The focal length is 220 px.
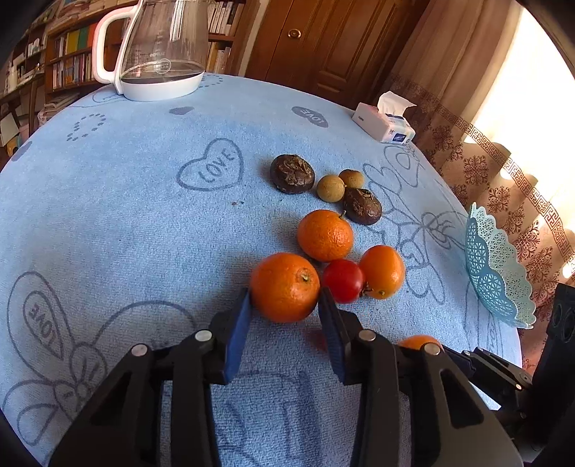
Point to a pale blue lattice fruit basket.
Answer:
[496, 269]

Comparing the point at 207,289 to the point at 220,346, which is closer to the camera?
the point at 220,346

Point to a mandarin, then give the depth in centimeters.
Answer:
(285,286), 10.7 centimeters

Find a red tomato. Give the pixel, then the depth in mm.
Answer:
(342,280), 130 mm

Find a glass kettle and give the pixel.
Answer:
(162,54)

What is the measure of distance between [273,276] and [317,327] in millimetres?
49

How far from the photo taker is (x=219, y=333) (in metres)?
0.079

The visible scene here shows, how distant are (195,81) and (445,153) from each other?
0.941m

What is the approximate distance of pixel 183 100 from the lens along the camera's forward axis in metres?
0.248

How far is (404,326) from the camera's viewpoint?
0.147 meters

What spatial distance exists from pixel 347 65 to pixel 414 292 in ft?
4.522

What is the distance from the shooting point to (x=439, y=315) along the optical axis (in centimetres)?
16.4

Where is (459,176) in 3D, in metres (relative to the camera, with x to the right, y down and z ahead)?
(0.709, -0.248, 0.669)

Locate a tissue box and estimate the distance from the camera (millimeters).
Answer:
(386, 120), 350 millimeters

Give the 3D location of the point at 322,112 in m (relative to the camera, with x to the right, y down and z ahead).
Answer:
(0.070, -0.236, 0.369)

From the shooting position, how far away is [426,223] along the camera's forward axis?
9.89 inches

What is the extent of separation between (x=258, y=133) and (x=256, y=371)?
0.783 ft

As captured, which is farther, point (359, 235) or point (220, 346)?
point (359, 235)

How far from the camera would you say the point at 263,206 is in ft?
0.574

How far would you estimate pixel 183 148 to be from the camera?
0.186 metres

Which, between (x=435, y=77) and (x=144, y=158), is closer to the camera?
(x=144, y=158)

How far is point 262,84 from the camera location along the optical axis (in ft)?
1.229
